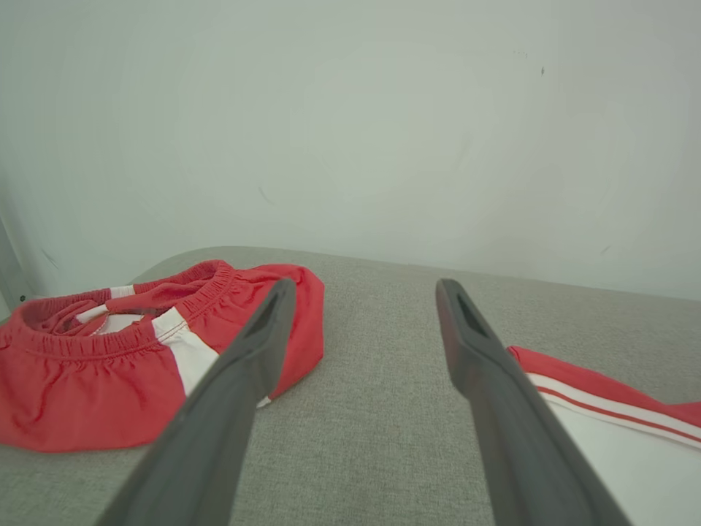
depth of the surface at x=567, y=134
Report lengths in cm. It's roughly 46.1 centimeters from the lens.
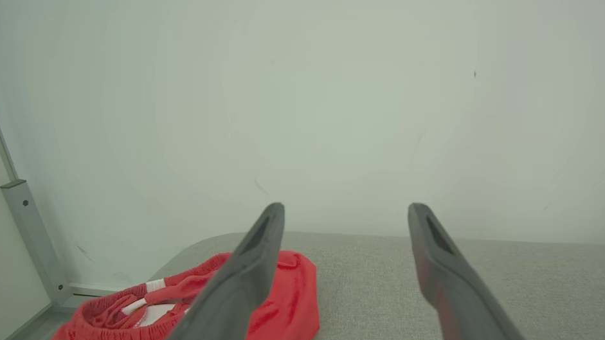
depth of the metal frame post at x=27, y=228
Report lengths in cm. It's roughly 65.5 centimeters from the lens.
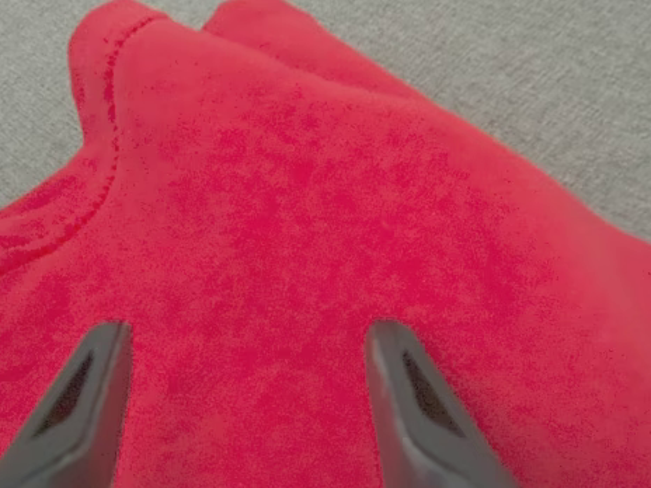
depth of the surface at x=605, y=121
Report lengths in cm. It's roughly 15.6 centimeters from the lens.
